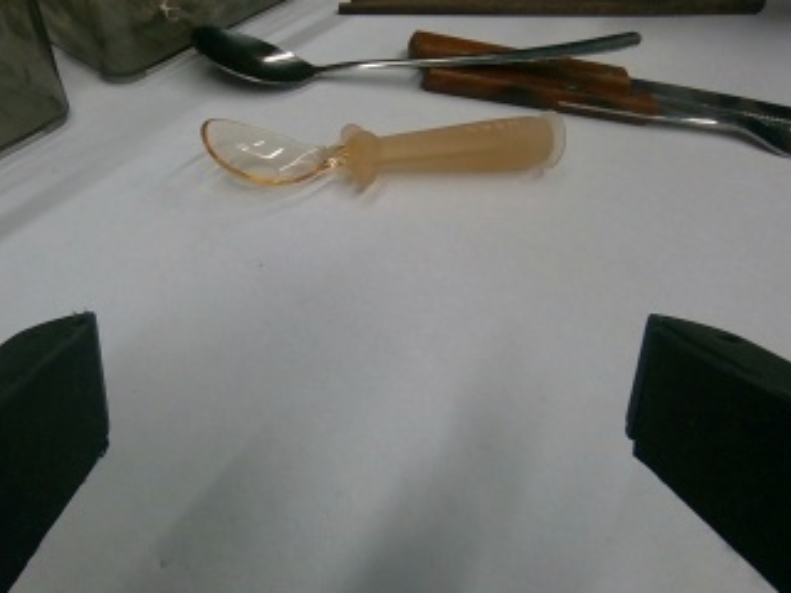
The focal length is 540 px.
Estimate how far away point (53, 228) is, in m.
0.167
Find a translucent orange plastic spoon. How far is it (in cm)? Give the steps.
Location: (517, 142)
Edge pixels: (211, 154), (562, 147)
Apparent size = √((562 - 211)² + (154 - 147)²) = 351 px
Actual size ≈ 12.8 cm
Distance from the camera = focal length × actual size / apparent size = 540 × 12.8 / 351 = 19.7 cm
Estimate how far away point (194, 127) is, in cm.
20.2
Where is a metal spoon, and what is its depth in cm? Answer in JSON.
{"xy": [250, 58], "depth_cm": 21.1}
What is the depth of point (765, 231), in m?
0.197
